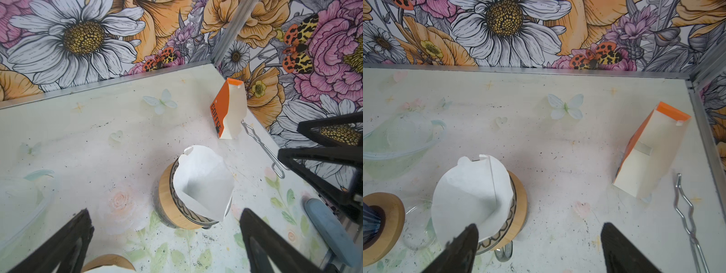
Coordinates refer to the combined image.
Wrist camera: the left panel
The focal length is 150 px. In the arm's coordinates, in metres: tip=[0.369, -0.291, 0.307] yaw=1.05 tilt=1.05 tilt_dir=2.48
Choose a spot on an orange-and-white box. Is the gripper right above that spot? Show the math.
Orange-and-white box: at (232, 110)
Spot straight below the gripper: (132, 230)
Error right in the picture ≈ 0.255 m
Error up in the picture ≈ 0.283 m
Picture right, in the arm's axes = (cos(yaw), sin(yaw)) = (cos(1.05), sin(1.05)) = (0.498, 0.867)
Picture up, in the arm's axes = (-sin(yaw), cos(yaw)) = (-0.867, 0.498)
Move = error right × picture right + error up × picture up = 0.255 × (0.498, 0.867) + 0.283 × (-0.867, 0.498) = (-0.118, 0.362) m
Target = tip + move = (0.369, -0.291) + (-0.118, 0.362) = (0.251, 0.071) m
Length of the move = √((-0.118)² + 0.362²) = 0.381 m
Lined up (within 0.02 m)? 0.381 ≥ 0.02, so no
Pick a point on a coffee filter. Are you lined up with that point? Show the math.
Coffee filter: at (201, 184)
Spot straight below the gripper: (132, 230)
Error right in the picture ≈ 0.114 m
Error up in the picture ≈ 0.069 m
Picture right, in the arm's axes = (cos(yaw), sin(yaw)) = (cos(1.05), sin(1.05)) = (0.498, 0.867)
Picture up, in the arm's axes = (-sin(yaw), cos(yaw)) = (-0.867, 0.498)
Move = error right × picture right + error up × picture up = 0.114 × (0.498, 0.867) + 0.069 × (-0.867, 0.498) = (-0.003, 0.133) m
Target = tip + move = (0.369, -0.291) + (-0.003, 0.133) = (0.366, -0.158) m
Length of the move = √((-0.003)² + 0.133²) = 0.133 m
Lined up (within 0.02 m)? 0.133 ≥ 0.02, so no
